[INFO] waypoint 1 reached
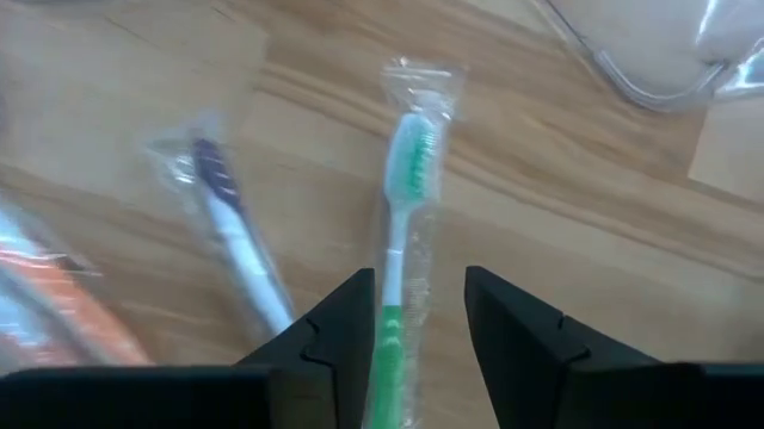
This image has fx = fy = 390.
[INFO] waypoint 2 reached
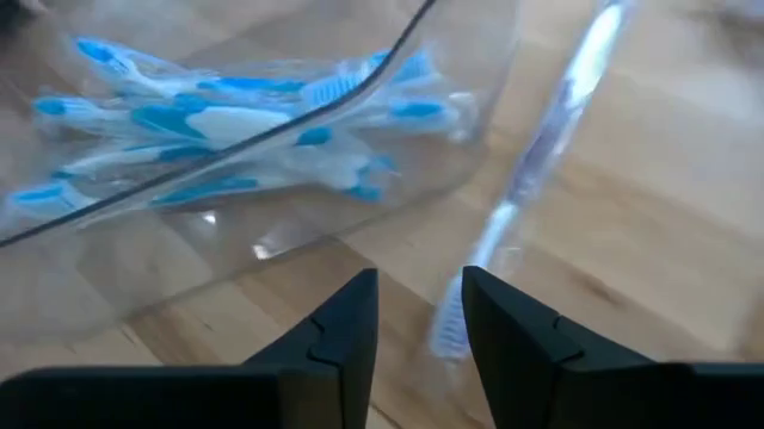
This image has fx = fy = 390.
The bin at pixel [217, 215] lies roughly 11.7 cm from the fingertips.
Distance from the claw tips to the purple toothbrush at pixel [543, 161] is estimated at 8.6 cm.
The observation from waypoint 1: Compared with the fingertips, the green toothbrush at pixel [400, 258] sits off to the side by 0.7 cm to the left.
